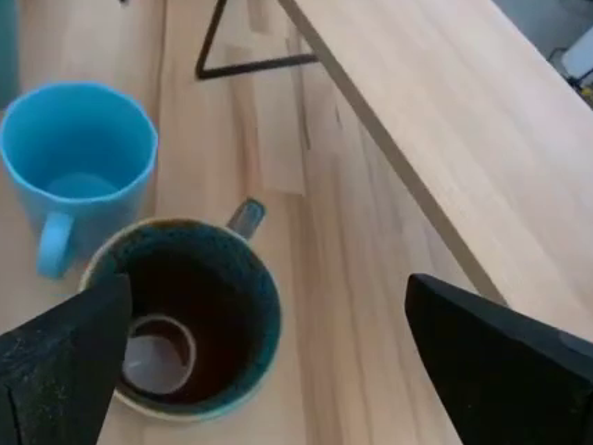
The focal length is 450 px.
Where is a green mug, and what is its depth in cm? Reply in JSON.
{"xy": [205, 316], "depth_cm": 29.1}
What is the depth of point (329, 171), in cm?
43.0
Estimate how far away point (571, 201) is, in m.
0.28
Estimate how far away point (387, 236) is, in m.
0.41
